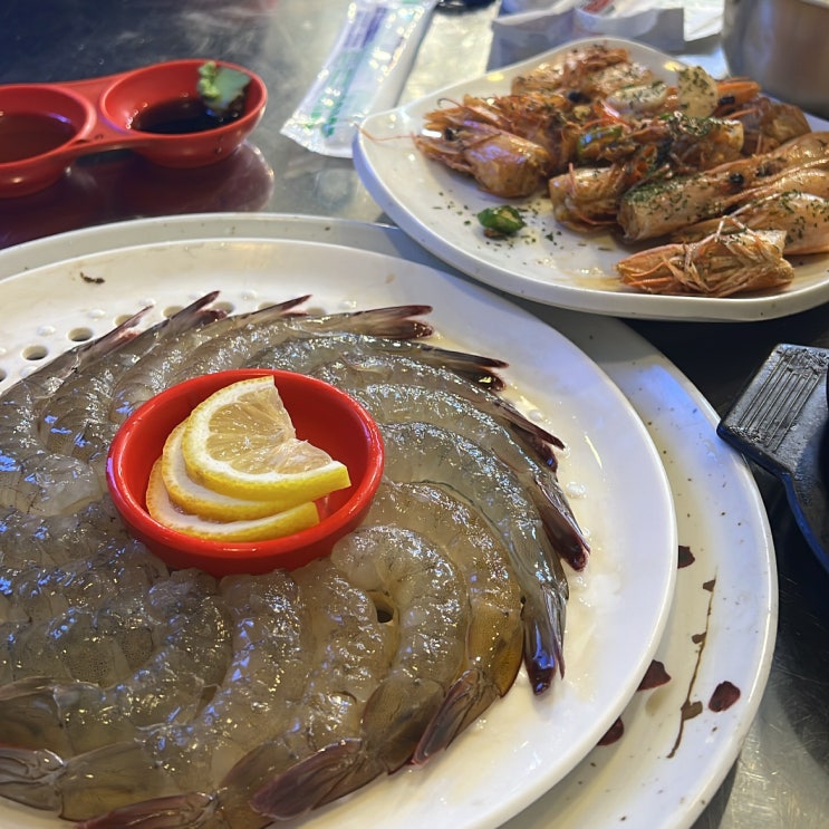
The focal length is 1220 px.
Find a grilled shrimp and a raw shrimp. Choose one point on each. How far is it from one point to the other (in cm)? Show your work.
Grilled shrimp: at (712, 264), depth ~ 42.6 cm
Raw shrimp: at (246, 343), depth ~ 39.8 cm
Gap in the image plane ~ 16.1 cm
Depth gap = 42.6 - 39.8 = 2.8 cm
Straight-line distance = sqrt(gap in the image plane**2 + depth gap**2) = sqrt(16.1**2 + 2.8**2) = 16.3 cm
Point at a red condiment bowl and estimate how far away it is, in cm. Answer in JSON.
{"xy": [310, 424], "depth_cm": 37.0}
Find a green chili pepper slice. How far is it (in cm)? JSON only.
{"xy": [501, 219], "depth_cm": 45.4}
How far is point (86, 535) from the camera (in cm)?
33.7
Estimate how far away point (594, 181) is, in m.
0.464
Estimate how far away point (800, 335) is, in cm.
44.9
